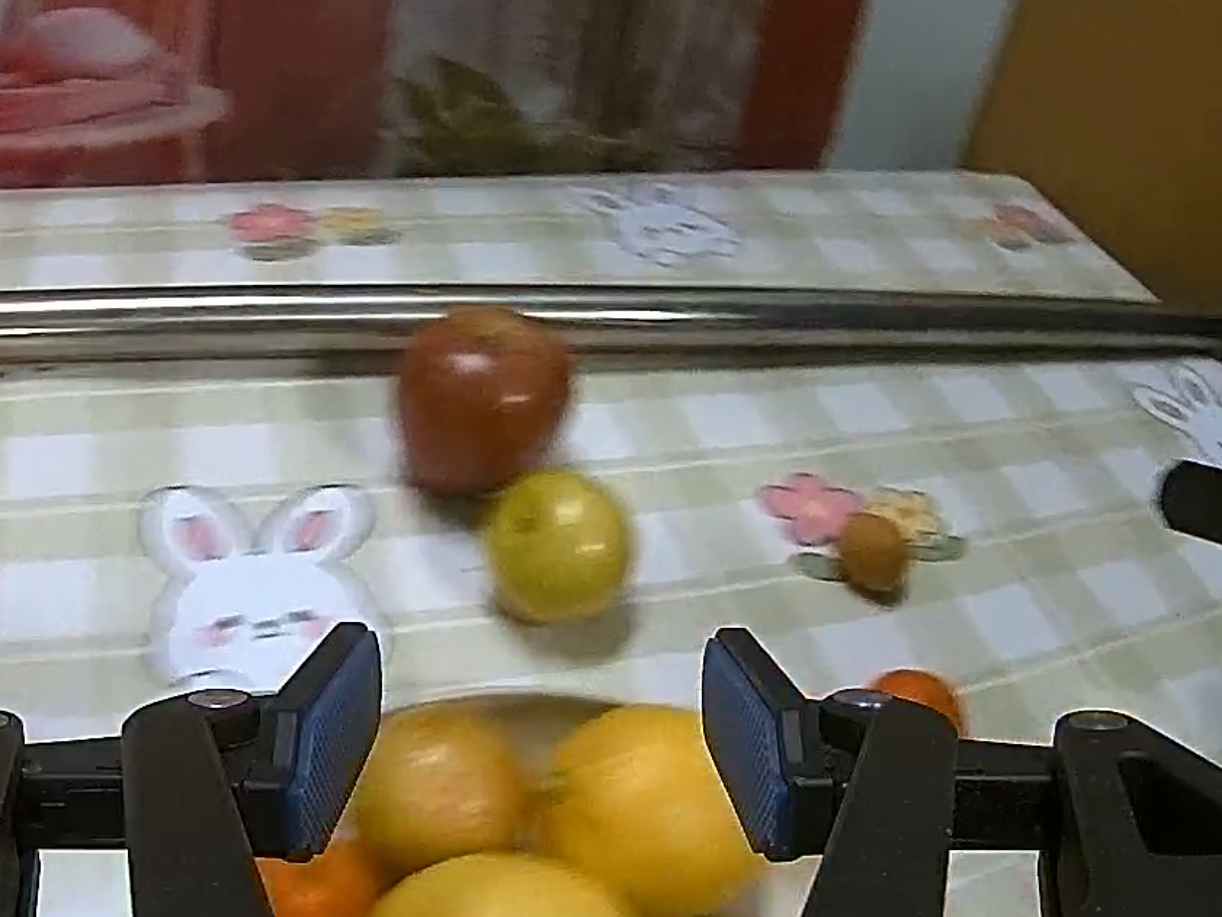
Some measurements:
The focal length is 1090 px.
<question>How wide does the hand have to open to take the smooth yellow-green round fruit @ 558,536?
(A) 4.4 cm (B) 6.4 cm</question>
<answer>(A) 4.4 cm</answer>
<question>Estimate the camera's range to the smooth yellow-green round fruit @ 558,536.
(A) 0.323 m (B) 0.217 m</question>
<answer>(A) 0.323 m</answer>
